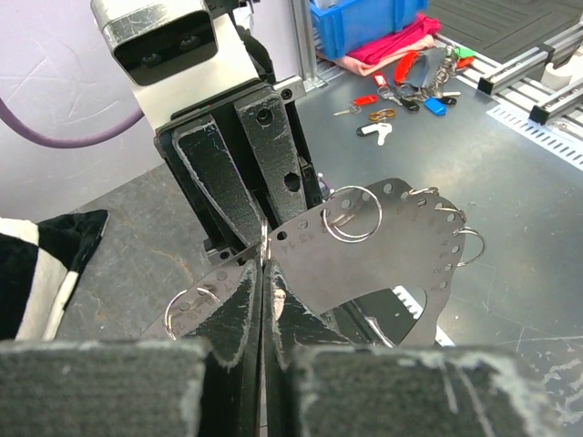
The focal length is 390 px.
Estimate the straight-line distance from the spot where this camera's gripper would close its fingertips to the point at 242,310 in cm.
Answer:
5.2

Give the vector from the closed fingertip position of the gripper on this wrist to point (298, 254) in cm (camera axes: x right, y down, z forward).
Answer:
(1.3, -0.4, 1.4)

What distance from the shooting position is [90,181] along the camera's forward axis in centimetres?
76.2

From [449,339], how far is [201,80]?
442mm

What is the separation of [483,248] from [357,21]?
51.9 centimetres

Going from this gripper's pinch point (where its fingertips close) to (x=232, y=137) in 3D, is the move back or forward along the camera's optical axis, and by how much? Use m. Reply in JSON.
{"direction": "forward", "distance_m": 0.037}

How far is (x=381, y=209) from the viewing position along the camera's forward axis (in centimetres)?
16.2

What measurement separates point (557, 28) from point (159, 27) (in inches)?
103.87

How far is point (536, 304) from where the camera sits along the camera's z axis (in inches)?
19.76

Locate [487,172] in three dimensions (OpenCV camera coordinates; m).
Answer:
(0.308, -0.073, 0.637)

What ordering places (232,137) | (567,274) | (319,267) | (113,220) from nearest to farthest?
1. (319,267)
2. (232,137)
3. (567,274)
4. (113,220)

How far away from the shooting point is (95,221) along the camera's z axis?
0.69m

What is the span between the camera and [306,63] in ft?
2.75

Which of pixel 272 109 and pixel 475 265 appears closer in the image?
pixel 272 109

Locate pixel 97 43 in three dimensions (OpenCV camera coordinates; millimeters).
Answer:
(-313, -282, 612)

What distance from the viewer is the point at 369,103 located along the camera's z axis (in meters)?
0.78

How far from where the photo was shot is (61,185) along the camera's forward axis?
73.5 centimetres

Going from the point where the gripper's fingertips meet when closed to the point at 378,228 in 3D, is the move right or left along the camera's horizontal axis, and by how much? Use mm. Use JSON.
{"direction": "right", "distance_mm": 46}

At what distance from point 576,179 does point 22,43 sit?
84.9 centimetres

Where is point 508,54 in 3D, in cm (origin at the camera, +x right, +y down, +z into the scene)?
(111.8, -85.0, 208.9)

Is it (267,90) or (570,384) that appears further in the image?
(570,384)

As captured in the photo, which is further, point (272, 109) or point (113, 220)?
point (113, 220)

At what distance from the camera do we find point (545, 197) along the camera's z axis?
595mm

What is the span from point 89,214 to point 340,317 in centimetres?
48.4

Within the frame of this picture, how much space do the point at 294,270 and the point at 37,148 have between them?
0.69 meters

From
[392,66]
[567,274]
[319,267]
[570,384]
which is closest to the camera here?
[319,267]

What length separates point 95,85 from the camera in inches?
25.70
